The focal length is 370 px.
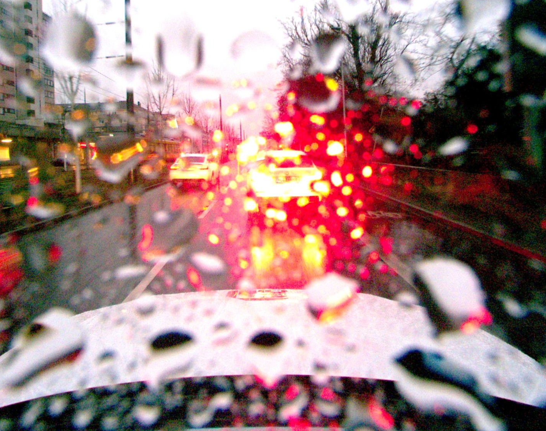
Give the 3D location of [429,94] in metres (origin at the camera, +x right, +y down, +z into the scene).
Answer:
(6.16, -4.77, 14.63)

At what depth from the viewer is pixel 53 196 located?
40.7 ft

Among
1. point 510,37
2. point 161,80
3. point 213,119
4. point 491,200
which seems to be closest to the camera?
point 510,37

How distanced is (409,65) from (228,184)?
960 cm

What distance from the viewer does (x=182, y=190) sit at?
48.3ft

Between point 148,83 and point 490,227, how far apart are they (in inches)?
769

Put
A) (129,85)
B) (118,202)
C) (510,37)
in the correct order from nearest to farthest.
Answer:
1. (510,37)
2. (118,202)
3. (129,85)

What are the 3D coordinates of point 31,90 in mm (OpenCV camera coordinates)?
(-50067, -25048, 71219)

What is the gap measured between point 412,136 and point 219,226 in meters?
16.5

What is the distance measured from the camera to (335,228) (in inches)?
326

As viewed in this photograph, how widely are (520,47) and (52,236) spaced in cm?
914

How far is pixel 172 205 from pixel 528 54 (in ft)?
40.1

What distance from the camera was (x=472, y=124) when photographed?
573 inches

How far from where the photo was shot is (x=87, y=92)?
1161 centimetres

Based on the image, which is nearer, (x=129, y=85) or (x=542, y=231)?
(x=542, y=231)

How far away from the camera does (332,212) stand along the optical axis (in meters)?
8.34

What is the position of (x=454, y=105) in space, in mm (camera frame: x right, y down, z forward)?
(6777, -4075, 13940)

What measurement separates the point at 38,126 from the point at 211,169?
7234 cm

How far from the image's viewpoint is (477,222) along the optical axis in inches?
282

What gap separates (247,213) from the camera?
27.1 ft

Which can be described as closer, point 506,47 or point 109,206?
point 506,47

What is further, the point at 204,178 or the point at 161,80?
the point at 161,80

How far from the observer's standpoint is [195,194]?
581 inches
